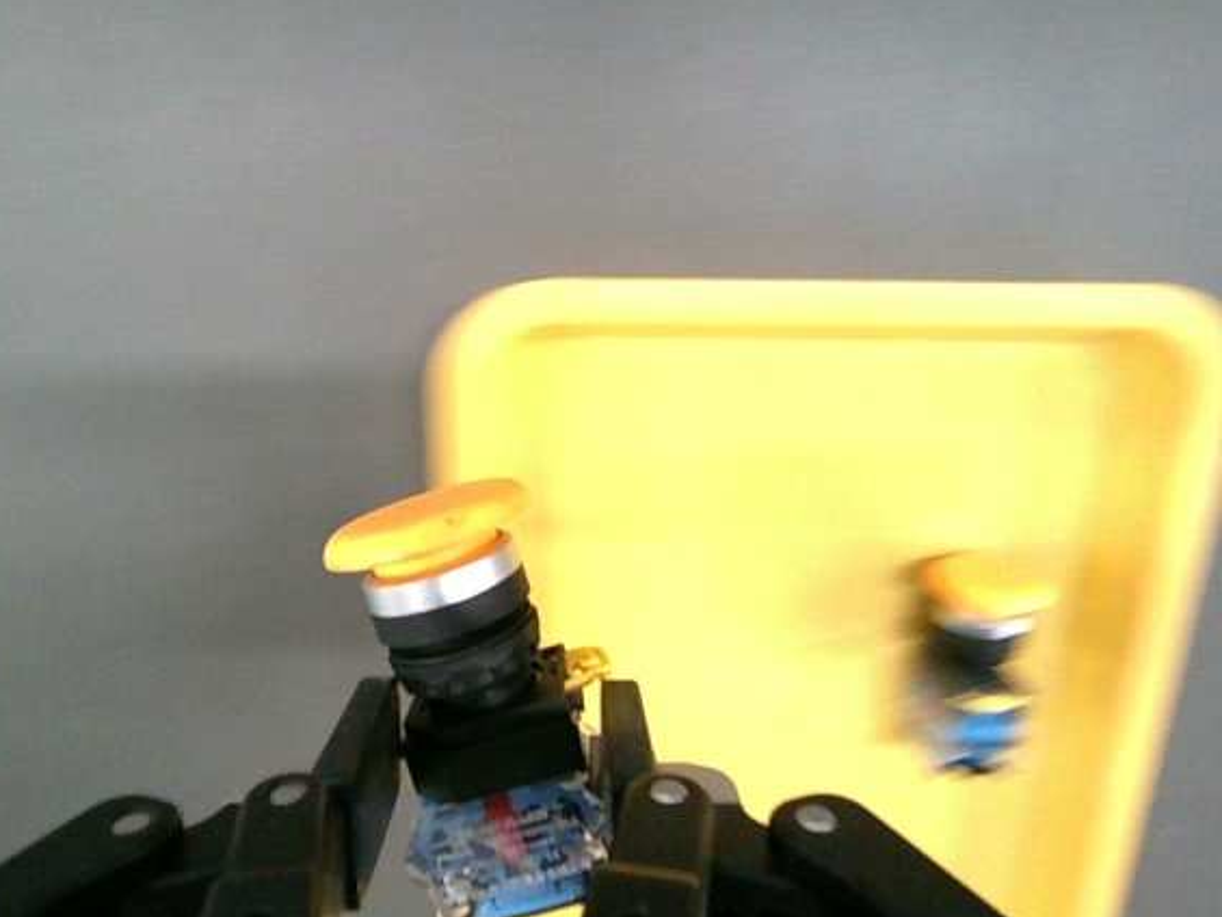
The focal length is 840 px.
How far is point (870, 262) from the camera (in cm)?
29.4
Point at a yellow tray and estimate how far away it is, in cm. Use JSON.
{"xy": [742, 455], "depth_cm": 31.5}
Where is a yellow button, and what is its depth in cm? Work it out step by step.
Pixel: (416, 537)
Edges: (328, 567), (529, 500)
Size in pixels = √((529 − 328)² + (567 − 500)²) = 212 px
True size ≈ 3.9 cm
Depth = focal length × true size / size in pixels = 840 × 3.9 / 212 = 15.5 cm
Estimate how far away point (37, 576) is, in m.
0.346
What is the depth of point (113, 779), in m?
0.373
